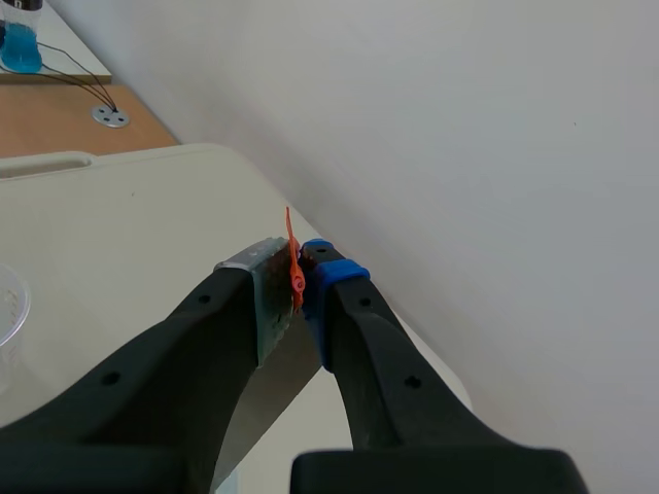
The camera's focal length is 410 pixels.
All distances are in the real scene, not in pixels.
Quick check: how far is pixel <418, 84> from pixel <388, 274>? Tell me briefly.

Estimated: 32.5 cm.

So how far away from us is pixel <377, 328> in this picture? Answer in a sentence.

Pixel <377, 328> sits about 7.9 cm away.

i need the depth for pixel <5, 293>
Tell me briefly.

About 27.4 cm from the camera.

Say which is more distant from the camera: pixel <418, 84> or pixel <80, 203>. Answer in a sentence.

The farther one is pixel <418, 84>.

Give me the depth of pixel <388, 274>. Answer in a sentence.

I'd say 73.7 cm.

